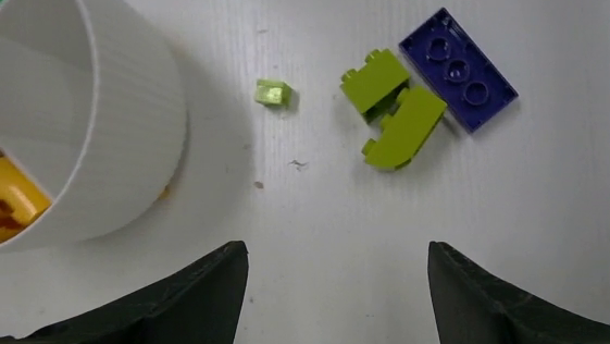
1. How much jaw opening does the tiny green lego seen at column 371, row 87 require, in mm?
roughly 30 mm
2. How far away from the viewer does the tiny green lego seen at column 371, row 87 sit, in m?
Maybe 0.217 m.
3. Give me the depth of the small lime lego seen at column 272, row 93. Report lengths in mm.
Its depth is about 241 mm.
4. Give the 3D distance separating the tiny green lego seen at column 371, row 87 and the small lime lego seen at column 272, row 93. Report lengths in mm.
60 mm or so.
